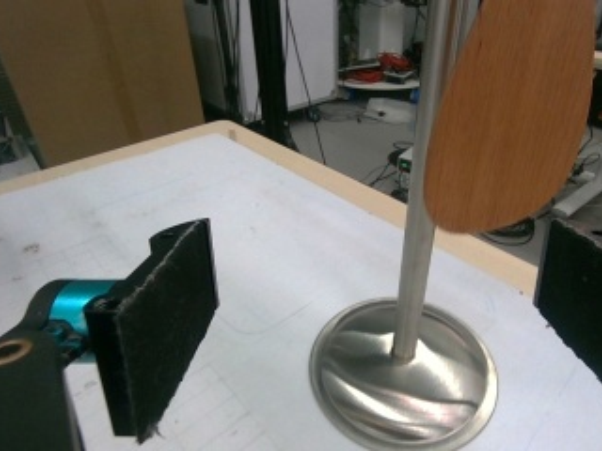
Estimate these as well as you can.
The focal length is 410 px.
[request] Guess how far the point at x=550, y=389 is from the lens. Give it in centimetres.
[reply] 29.5 cm.
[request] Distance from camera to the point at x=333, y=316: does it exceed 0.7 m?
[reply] No.
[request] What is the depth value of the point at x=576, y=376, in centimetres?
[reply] Estimated at 30.2 cm.
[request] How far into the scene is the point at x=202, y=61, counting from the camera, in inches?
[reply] The point at x=202, y=61 sits about 92.3 in away.
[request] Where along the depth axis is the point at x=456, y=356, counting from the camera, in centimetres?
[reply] Depth: 31.7 cm.
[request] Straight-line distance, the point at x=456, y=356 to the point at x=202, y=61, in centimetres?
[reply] Best guess: 237.4 cm.
